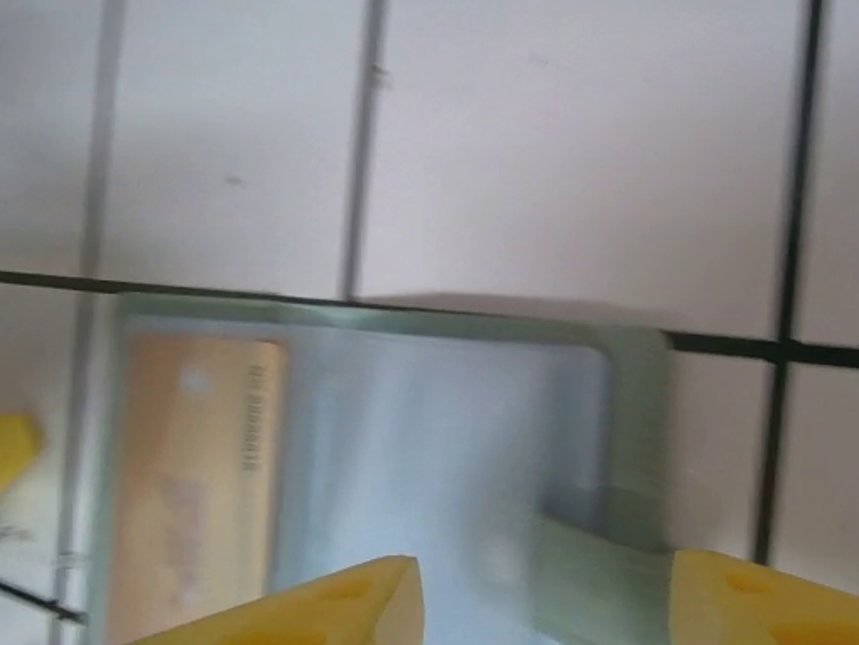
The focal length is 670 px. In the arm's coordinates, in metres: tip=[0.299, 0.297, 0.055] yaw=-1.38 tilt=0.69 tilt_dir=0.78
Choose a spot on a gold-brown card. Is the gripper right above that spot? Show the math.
Gold-brown card: at (188, 487)
Going straight down, the gripper lands at: (634, 532)
Offset right in the picture ≈ -0.118 m
Offset up in the picture ≈ 0.005 m
Picture right, in the arm's axes = (cos(yaw), sin(yaw)) = (cos(-1.38), sin(-1.38)) = (0.190, -0.982)
Picture up, in the arm's axes = (-sin(yaw), cos(yaw)) = (0.982, 0.190)
Move = offset right × picture right + offset up × picture up = -0.118 × (0.190, -0.982) + 0.005 × (0.982, 0.190) = (-0.018, 0.117) m
Goal = tip + move = (0.299, 0.297) + (-0.018, 0.117) = (0.281, 0.414) m
Length of the move = √((-0.018)² + 0.117²) = 0.118 m
Lined up (within 0.02 m)? 0.118 ≥ 0.02, so no
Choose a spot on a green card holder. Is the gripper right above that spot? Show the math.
Green card holder: at (633, 436)
Going straight down, the gripper lands at: (634, 532)
Offset right in the picture ≈ 0.000 m
Offset up in the picture ≈ 0.018 m
Picture right, in the arm's axes = (cos(yaw), sin(yaw)) = (cos(-1.38), sin(-1.38)) = (0.190, -0.982)
Picture up, in the arm's axes = (-sin(yaw), cos(yaw)) = (0.982, 0.190)
Move = offset right × picture right + offset up × picture up = 0.000 × (0.190, -0.982) + 0.018 × (0.982, 0.190) = (0.018, 0.003) m
Goal = tip + move = (0.299, 0.297) + (0.018, 0.003) = (0.317, 0.300) m
Length of the move = √(0.018² + 0.003²) = 0.018 m
Lined up (within 0.02 m)? 0.018 < 0.02, so yes
